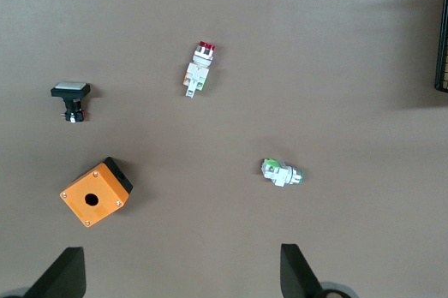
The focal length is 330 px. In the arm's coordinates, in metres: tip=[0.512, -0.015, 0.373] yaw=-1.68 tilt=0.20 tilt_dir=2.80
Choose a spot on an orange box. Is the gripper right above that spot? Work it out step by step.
Orange box: at (101, 192)
Going straight down, the gripper lands at: (209, 100)
Gap right in the image ≈ -0.168 m
Gap up in the image ≈ -0.130 m
Image right, in the arm's axes = (cos(yaw), sin(yaw)) = (cos(-1.68), sin(-1.68)) = (-0.109, -0.994)
Image up, in the arm's axes = (-sin(yaw), cos(yaw)) = (0.994, -0.109)
Move = gap right · image right + gap up · image up = -0.168 · (-0.109, -0.994) + (-0.130) · (0.994, -0.109) = (-0.111, 0.181) m
Goal = tip + move = (0.512, -0.015) + (-0.111, 0.181) = (0.401, 0.166) m
Distance to move = √((-0.111)² + 0.181²) = 0.212 m
Lined up (within 0.02 m)? 0.212 ≥ 0.02, so no
